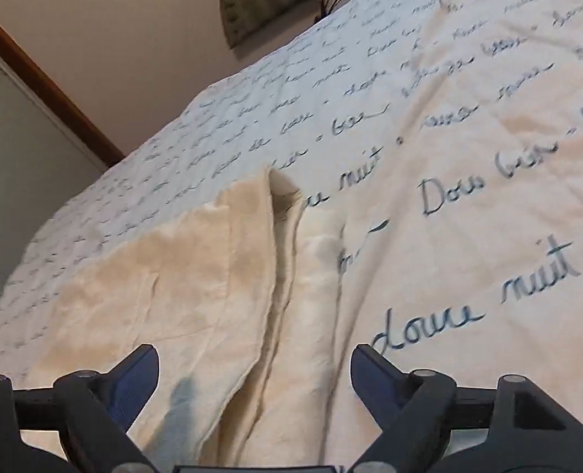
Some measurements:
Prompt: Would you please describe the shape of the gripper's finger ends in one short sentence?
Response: The finger ends are rounded and bulging.

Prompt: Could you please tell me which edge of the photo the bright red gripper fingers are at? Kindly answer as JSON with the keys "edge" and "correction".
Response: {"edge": "bottom", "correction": "The gripper fingers are black, not bright red."}

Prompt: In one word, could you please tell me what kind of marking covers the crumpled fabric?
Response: Writing

Prompt: Give the 3D distance separating the spot seen at (172, 284) and the point at (97, 11). Reply in plain English.
Response: Straight line: 1.58 m.

